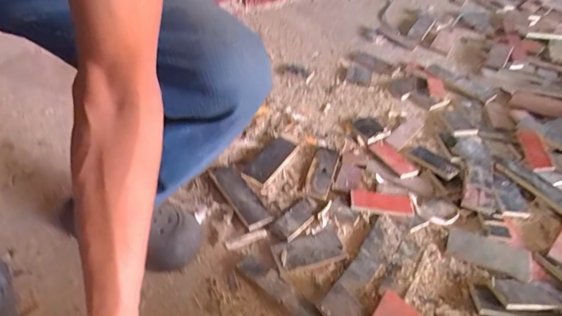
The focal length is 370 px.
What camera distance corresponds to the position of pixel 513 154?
1.05 m

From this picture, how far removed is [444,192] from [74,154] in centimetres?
82.2

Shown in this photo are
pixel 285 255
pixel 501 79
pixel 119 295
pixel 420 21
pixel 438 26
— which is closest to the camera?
pixel 119 295

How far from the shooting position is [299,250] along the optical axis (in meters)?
0.72

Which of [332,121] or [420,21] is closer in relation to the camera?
[332,121]

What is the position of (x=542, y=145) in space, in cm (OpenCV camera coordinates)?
(75.7, -3.6, 106.3)

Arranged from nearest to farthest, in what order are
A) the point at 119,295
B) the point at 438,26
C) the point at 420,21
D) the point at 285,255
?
the point at 119,295 → the point at 285,255 → the point at 438,26 → the point at 420,21

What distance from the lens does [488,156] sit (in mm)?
982

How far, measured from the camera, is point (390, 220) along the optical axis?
80.3 centimetres

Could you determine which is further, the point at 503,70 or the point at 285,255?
the point at 503,70

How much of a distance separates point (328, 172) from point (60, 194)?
1.955 feet

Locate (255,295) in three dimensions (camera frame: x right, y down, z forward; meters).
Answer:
(-0.044, 0.243, 0.649)

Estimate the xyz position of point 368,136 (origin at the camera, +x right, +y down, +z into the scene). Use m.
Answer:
(0.244, -0.060, 1.017)

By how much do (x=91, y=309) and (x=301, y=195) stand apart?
54.5cm

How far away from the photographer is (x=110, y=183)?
31.9cm

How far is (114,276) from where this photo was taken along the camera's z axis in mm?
336

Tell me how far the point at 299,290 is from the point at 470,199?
1.619 feet

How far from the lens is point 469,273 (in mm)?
742

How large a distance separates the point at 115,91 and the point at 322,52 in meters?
1.24

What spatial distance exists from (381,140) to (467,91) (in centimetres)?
45.6

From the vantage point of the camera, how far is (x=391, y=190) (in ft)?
2.88

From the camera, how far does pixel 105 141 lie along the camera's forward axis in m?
0.31

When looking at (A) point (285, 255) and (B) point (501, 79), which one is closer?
(A) point (285, 255)
